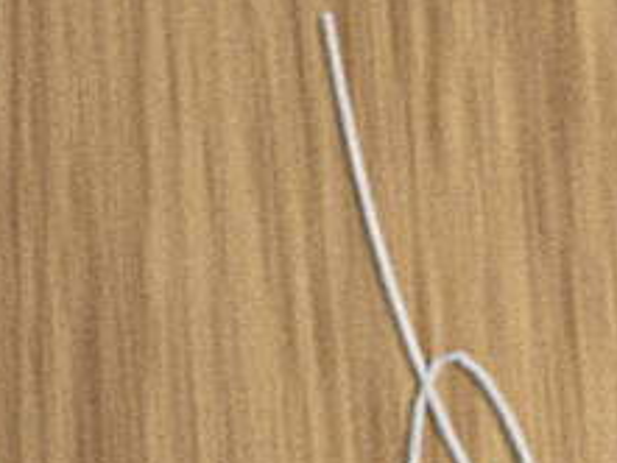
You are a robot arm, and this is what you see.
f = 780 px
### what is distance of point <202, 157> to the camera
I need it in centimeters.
Roughly 30.7 cm

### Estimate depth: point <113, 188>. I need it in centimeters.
Roughly 32.7 cm

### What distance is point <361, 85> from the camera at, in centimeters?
Roughly 27.7 cm

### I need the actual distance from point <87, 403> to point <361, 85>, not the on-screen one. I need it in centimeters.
Roughly 16.6 cm

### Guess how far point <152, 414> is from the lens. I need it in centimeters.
Roughly 30.6 cm

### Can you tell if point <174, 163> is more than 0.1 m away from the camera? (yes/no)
Yes

